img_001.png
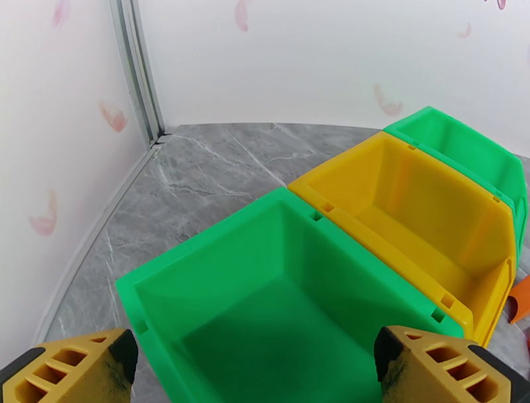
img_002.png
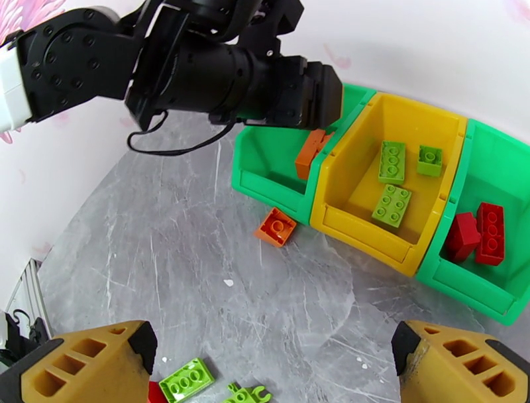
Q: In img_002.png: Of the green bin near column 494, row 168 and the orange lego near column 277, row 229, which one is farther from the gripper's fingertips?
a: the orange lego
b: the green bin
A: b
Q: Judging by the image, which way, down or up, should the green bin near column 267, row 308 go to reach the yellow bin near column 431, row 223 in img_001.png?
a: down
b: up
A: b
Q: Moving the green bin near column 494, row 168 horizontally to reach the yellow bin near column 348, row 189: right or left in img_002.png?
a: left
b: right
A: a
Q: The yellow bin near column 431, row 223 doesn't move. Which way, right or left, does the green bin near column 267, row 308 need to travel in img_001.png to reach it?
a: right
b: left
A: a
